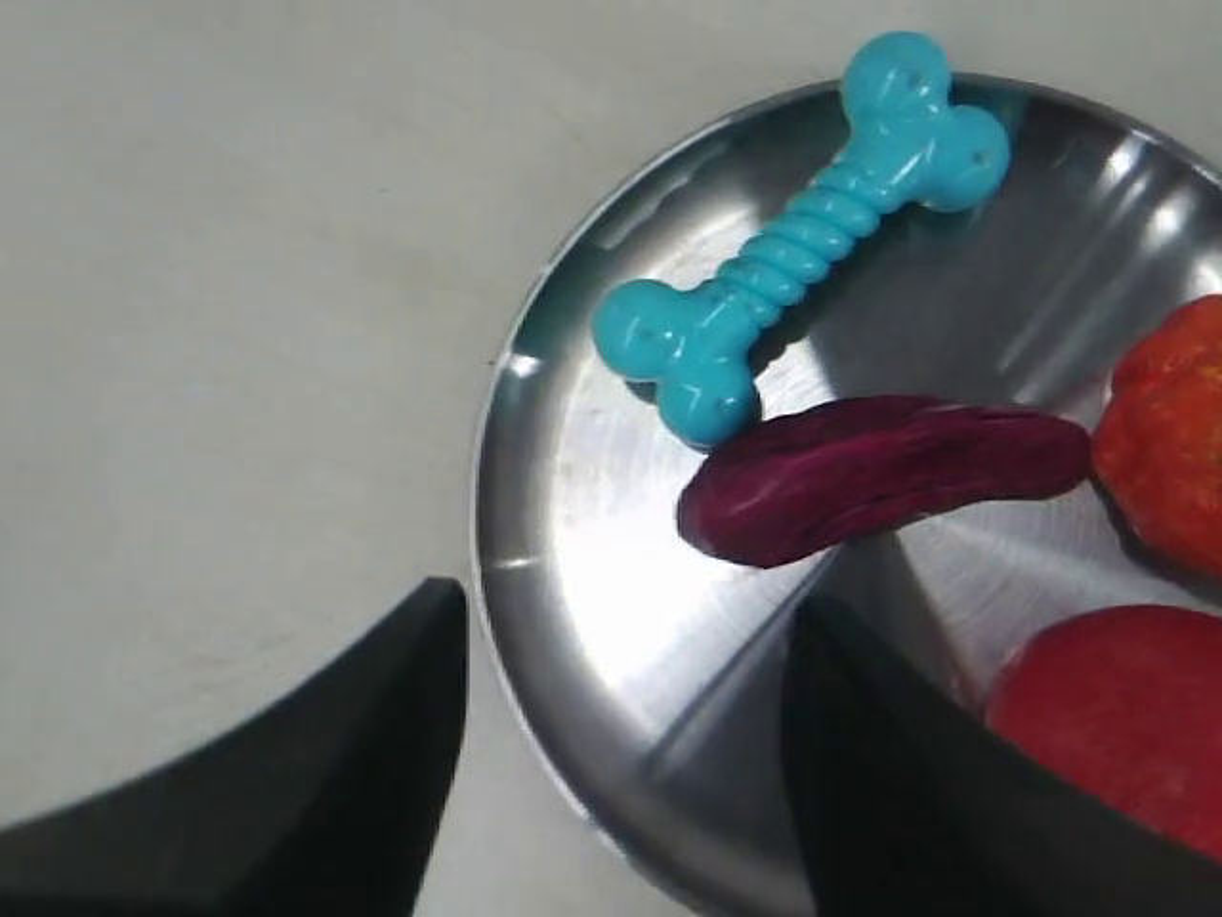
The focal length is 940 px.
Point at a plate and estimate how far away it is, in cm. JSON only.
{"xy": [611, 575], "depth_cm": 30.5}
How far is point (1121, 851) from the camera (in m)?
0.07
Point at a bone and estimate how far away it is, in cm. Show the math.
Pixel: (802, 237)
Endpoints: (649, 386), (950, 98)
Span in pixels = √((950 - 649)² + (386 - 98)²) = 417 px
Real span ≈ 12.2 cm
Distance from the camera = focal length · real span / span in pixels = 940 · 12.2 / 417 = 27.5 cm
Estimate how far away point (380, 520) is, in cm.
33.3
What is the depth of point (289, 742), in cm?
7.7
